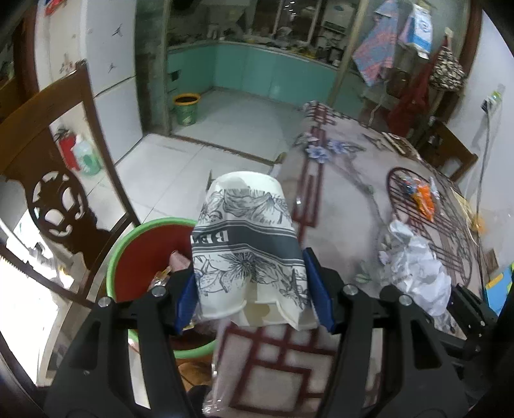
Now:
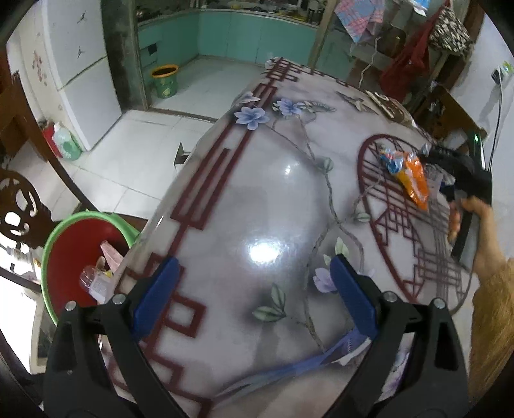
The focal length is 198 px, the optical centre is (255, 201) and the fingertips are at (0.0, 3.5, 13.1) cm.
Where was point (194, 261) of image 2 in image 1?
[314, 248]
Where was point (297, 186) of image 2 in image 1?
[358, 203]
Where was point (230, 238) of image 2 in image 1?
[331, 233]
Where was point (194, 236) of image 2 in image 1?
[311, 232]
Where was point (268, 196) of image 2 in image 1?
[344, 209]
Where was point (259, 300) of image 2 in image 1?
[355, 270]
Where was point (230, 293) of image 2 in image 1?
[339, 266]
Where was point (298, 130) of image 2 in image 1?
[348, 164]
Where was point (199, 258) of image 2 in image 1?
[316, 246]
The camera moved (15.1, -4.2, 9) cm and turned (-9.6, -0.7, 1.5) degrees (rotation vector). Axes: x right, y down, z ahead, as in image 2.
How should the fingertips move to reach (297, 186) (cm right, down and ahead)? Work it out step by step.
In image 1: (358, 203)
Lens distortion: too large to triangulate
Depth by eye: about 25.4 cm
Right of the camera = (x - centre x) * depth / focal length = (297 - 255) * 25.4 / 198 = 5.4 cm
Down from the camera = (y - centre y) * depth / focal length = (186 - 201) * 25.4 / 198 = -1.9 cm
From the fingertips = (right, down, depth) - fingertips = (5.4, -1.9, 25.4) - (0.0, 3.5, 13.1) = (5.4, -5.4, 12.3) cm
Between the fingers? no
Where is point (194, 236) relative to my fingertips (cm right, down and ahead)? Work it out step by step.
In image 1: (311, 232)
Lens distortion: small
Corrected for the turn = (311, 232) rotated by (9.6, 0.7, -1.5) degrees = (313, 197)
Parallax in x = 313 - 194 = 119 px
Pixels from centre = 313 - 255 = 58 px
Depth = (focal length * move right - pixels from centre * move ahead) / parallax = (198 * 15.1 - 58 * 9) / 119 = (2989.8 - 522) / 119 = 2467.8 / 119 = 20.7 cm
Right of the camera: about -6.7 cm
Down from the camera: about 3.8 cm
From the fingertips = (right, down, depth) - fingertips = (-6.7, 3.8, 20.7) - (0.0, 3.5, 13.1) = (-6.7, 0.3, 7.6) cm
Between the fingers? no
